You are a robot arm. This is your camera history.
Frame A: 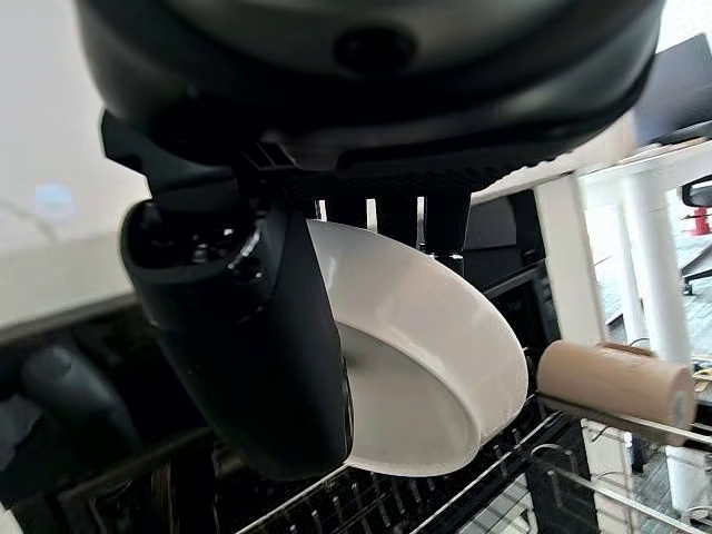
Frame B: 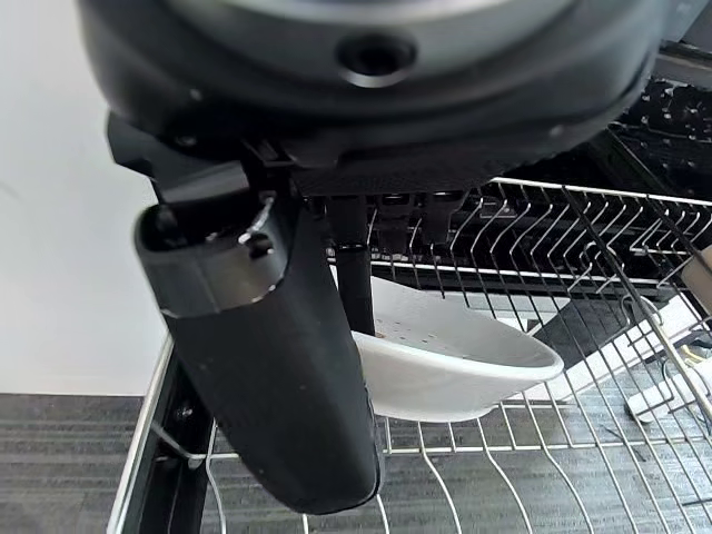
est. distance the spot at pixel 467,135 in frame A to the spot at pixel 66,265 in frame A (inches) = 9
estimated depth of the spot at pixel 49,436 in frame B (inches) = 21
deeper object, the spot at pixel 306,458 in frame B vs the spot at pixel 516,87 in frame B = spot at pixel 306,458 in frame B
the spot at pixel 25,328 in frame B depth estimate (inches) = 14
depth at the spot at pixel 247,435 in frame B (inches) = 3
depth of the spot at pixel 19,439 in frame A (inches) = 8
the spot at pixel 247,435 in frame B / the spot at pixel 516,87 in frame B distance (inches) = 3
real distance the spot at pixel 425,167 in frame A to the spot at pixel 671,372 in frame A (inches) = 14
